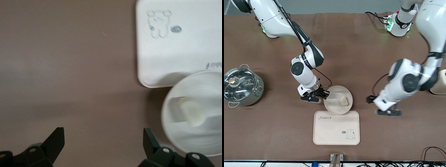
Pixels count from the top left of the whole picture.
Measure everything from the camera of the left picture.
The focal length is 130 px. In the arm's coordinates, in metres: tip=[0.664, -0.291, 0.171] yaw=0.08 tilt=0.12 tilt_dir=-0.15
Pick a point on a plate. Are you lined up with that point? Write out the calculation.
Plate: at (208, 139)
Spot straight below the gripper: (100, 102)
Error right in the image ≈ 0.288 m
Error up in the image ≈ -0.110 m
Image right, in the arm's axes = (cos(yaw), sin(yaw)) = (cos(0.08), sin(0.08)) = (0.997, 0.080)
Image up, in the arm's axes = (-sin(yaw), cos(yaw)) = (-0.080, 0.997)
Move = error right × image right + error up × image up = 0.288 × (0.997, 0.080) + (-0.110) × (-0.080, 0.997) = (0.296, -0.087) m
Target = tip + move = (0.664, -0.291) + (0.296, -0.087) = (0.960, -0.378) m
Length of the move = √(0.296² + (-0.087)²) = 0.309 m
Lined up (within 0.02 m)? 0.309 ≥ 0.02, so no
